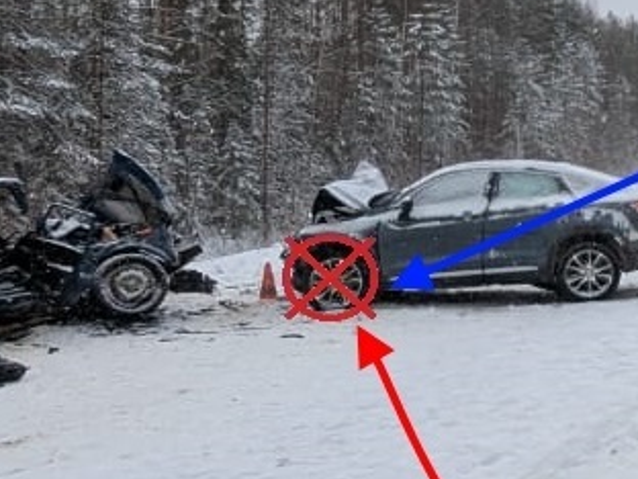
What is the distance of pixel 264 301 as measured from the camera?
12.5 meters

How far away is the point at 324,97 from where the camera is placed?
4231 cm

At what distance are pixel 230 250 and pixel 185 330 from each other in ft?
55.7

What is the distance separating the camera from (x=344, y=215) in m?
12.6

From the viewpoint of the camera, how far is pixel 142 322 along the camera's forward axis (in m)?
11.1

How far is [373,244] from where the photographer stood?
11.9m

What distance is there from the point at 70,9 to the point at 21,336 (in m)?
15.9

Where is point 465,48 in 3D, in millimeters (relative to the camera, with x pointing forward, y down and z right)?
(53383, -10525, 8091)

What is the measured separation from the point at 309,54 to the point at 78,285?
32.2 metres

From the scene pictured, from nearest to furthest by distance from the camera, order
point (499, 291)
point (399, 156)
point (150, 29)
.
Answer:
1. point (499, 291)
2. point (150, 29)
3. point (399, 156)

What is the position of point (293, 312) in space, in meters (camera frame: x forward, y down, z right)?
(11.65, 0.87, -0.29)

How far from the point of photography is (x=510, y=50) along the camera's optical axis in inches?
2446

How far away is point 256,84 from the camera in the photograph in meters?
34.5

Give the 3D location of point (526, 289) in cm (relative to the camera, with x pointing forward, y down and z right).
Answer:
(1289, 67, 279)

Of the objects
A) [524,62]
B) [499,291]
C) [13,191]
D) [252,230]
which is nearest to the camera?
[13,191]

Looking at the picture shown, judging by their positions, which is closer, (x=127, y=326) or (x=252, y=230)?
(x=127, y=326)

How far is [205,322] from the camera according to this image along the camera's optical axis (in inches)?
442

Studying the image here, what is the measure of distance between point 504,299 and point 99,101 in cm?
1475

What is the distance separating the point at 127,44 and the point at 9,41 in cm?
508

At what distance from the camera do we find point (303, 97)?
125ft

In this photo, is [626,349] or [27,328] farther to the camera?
[27,328]

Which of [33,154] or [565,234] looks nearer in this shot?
[565,234]

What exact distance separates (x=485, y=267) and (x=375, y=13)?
115ft
